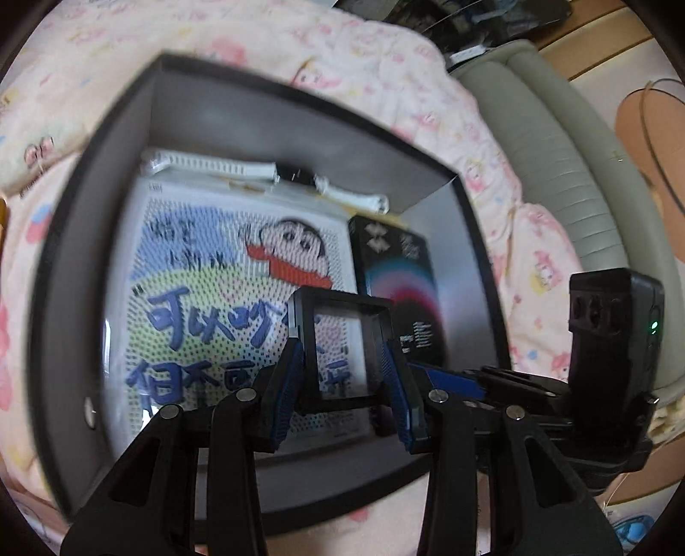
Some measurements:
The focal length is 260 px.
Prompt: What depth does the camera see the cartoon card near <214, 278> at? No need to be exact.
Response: About 0.14 m.

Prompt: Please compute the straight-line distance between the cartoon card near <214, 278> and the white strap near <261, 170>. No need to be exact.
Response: ~0.10 m

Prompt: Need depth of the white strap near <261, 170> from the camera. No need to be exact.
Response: The depth is 0.19 m.

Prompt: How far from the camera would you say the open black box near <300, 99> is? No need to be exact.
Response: Close to 0.15 m.

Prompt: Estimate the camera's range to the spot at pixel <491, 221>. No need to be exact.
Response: I'd say 0.42 m.

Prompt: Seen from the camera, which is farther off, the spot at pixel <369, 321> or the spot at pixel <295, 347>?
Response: It's the spot at pixel <369, 321>.

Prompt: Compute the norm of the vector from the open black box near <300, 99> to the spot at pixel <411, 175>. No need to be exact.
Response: About 0.13 m, straight-line.

